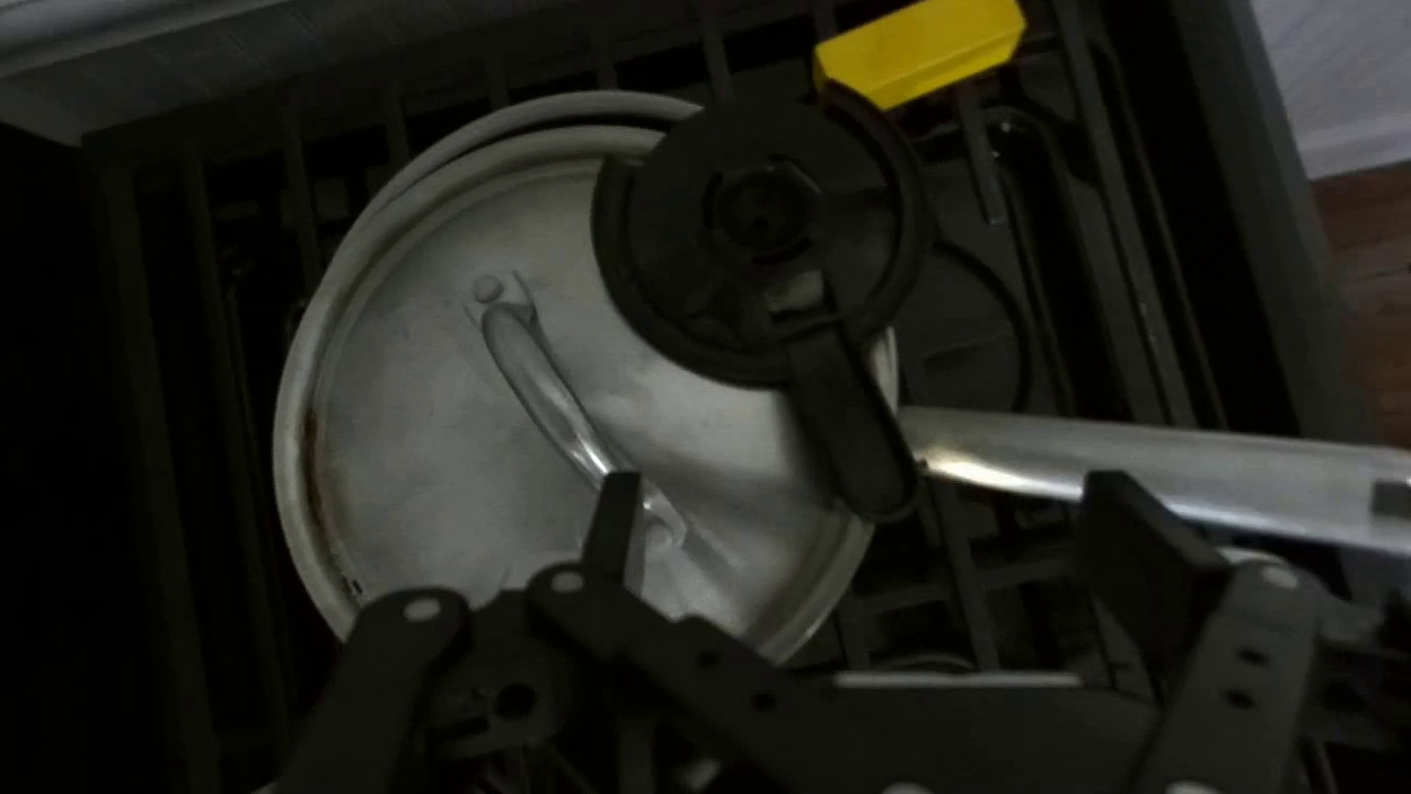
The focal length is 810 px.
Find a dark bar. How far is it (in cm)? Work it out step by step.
Pixel: (193, 172)
Endpoints: (191, 147), (283, 749)
Size in pixels = √((283 − 191)² + (749 − 147)²) = 609 px
Real size ≈ 28.6 cm
Depth = focal length × real size ÷ size in pixels = 810 × 28.6 ÷ 609 = 38.0 cm
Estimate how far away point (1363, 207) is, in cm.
129.4
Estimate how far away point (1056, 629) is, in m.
0.345
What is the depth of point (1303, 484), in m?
0.223
